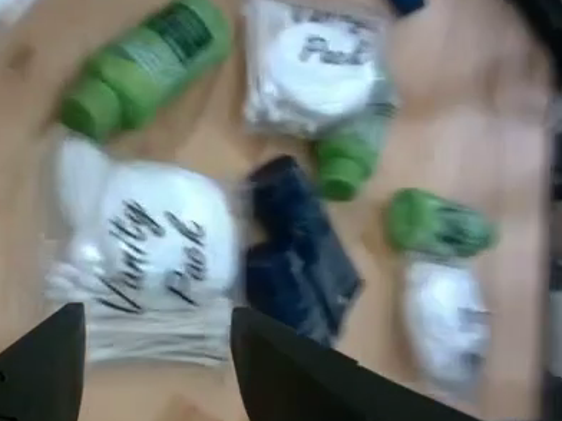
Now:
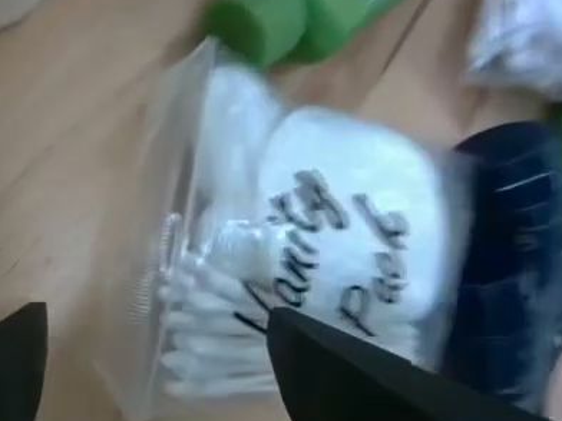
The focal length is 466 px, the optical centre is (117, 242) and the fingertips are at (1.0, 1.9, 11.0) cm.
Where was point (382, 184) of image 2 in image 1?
[183, 205]
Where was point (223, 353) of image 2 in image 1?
[99, 330]
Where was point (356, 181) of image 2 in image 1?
[166, 205]
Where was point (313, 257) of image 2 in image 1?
[144, 256]
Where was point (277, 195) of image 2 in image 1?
[115, 219]
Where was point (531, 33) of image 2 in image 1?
[275, 100]
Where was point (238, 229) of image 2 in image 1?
[93, 244]
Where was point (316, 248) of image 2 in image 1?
[145, 251]
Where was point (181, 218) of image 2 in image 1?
[56, 241]
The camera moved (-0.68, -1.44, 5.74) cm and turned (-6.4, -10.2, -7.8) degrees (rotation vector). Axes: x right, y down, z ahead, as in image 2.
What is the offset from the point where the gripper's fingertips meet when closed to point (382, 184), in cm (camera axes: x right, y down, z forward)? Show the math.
In image 1: (183, 205)
Lens distortion: small
Without the rotation = (183, 205) rotated by (6.4, 10.2, 7.8) degrees = (281, 165)
Disparity in x = 281 − 382 = -101 px
Pixels from centre = 281 − 117 = 164 px
Depth = (focal length × move right − pixels from centre × move ahead) ÷ disparity = (466 × (-0.68) − 164 × 5.74) ÷ (-101) = (-316.88 − 941.36) ÷ (-101) = -1258.24 ÷ (-101) = 12.5 cm
Right of the camera = (x − centre x) × depth ÷ focal length = (382 − 117) × 12.5 ÷ 466 = 7.1 cm
Down from the camera = (y − centre y) × depth ÷ focal length = (184 − 242) × 12.5 ÷ 466 = -1.6 cm
Offset = (right, down, depth) − fingertips = (7.1, -1.6, 12.5) − (1.0, 1.9, 11.0) = (6.1, -3.5, 1.5) cm
Is that point where the fingertips would close? no
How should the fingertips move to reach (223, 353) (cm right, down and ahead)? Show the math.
In image 1: (99, 330)
Lens distortion: small
Without the rotation = (99, 330) rotated by (6.4, 10.2, 7.8) degrees = (174, 280)
Disparity in y = 280 − 353 = -73 px
Pixels from centre = 280 − 242 = 38 px
Depth = (focal length × move down − pixels from centre × move ahead) ÷ disparity = (466 × (-1.44) − 38 × 5.74) ÷ (-73) = (-671.04 − 218.12) ÷ (-73) = -889.16 ÷ (-73) = 12.2 cm
Right of the camera = (x − centre x) × depth ÷ focal length = (223 − 117) × 12.2 ÷ 466 = 2.8 cm
Down from the camera = (y − centre y) × depth ÷ focal length = (353 − 242) × 12.2 ÷ 466 = 2.9 cm
Offset = (right, down, depth) − fingertips = (2.8, 2.9, 12.2) − (1.0, 1.9, 11.0) = (1.8, 1.0, 1.2) cm
Is that point where the fingertips would close? maybe
